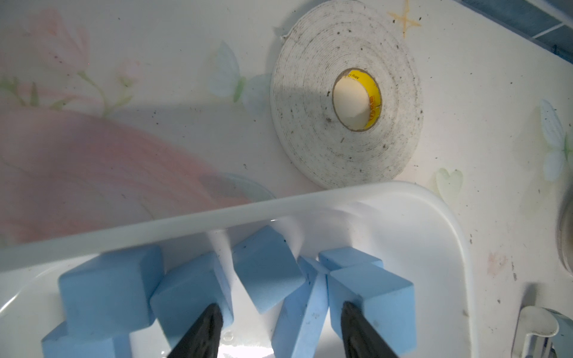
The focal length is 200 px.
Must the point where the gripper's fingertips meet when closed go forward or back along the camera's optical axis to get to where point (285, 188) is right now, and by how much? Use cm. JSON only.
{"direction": "forward", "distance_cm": 3.8}

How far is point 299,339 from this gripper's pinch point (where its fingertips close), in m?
0.033

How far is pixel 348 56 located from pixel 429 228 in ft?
0.390

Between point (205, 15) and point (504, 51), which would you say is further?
point (504, 51)

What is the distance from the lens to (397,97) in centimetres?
15.8

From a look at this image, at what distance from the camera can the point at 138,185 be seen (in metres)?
0.112

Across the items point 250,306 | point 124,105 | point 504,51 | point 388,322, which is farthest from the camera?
point 504,51

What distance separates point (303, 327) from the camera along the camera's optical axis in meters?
0.111

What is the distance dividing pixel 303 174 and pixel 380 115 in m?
0.077

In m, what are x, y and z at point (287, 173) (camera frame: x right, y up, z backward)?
(0.005, 0.011, -0.134)

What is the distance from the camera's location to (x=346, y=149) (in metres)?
0.145

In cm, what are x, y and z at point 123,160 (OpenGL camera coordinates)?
(-8.6, 1.6, -11.0)

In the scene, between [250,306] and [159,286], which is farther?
[250,306]

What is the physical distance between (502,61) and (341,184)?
21.0cm

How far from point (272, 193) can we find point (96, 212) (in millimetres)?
95

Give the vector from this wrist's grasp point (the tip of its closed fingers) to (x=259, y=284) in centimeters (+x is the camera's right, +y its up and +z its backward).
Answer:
(-1.1, 0.6, -0.8)

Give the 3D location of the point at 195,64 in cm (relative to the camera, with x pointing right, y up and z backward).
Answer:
(-5.0, 7.0, -11.9)

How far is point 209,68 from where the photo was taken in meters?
0.121

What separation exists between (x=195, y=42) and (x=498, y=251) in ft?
1.039

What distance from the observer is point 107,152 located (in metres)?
0.108

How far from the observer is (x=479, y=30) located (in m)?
0.183

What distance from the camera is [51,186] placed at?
0.101 meters

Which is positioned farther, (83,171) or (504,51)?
(504,51)

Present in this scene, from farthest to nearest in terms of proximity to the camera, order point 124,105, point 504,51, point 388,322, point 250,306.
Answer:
point 504,51
point 250,306
point 124,105
point 388,322

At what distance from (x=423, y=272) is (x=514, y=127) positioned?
20.5cm

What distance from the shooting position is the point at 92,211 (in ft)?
0.347

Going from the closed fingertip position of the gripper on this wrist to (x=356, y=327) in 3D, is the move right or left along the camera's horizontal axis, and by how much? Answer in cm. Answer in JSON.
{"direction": "right", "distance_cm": 2.9}
